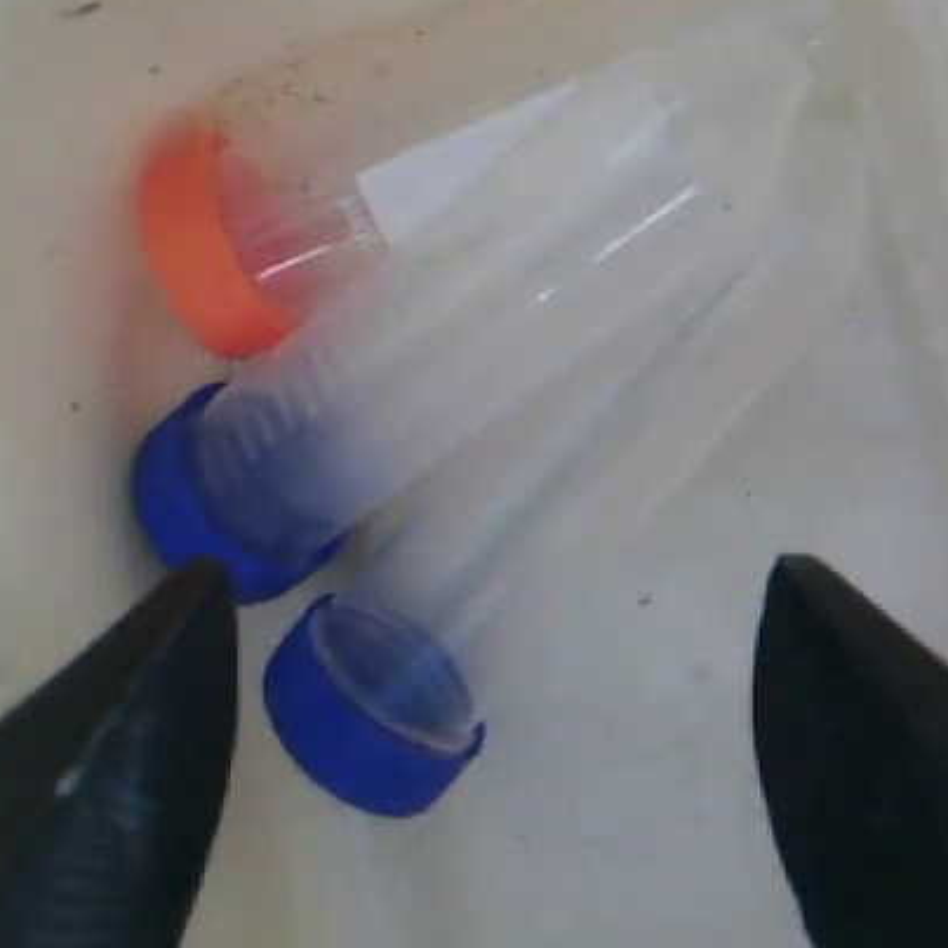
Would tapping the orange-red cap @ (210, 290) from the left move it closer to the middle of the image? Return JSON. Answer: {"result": "yes"}
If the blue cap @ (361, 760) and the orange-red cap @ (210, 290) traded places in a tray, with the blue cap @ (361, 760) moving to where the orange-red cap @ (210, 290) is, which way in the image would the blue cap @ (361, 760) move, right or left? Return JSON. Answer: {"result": "left"}
